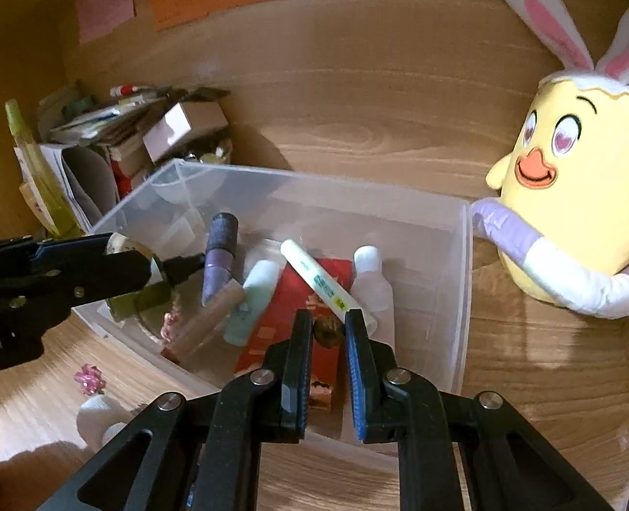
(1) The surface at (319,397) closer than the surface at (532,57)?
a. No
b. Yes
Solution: b
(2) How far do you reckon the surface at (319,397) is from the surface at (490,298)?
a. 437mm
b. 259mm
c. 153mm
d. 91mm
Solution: c
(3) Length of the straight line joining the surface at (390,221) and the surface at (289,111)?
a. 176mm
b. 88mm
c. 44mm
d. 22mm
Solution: a
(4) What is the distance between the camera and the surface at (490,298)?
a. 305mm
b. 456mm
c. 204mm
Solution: c
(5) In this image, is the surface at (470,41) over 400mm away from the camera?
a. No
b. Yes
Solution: a
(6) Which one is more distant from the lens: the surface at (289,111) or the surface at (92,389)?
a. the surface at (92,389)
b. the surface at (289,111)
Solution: b
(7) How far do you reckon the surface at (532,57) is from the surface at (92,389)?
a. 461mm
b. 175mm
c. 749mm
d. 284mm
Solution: a
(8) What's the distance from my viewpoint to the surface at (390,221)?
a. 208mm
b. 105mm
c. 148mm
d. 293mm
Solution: a
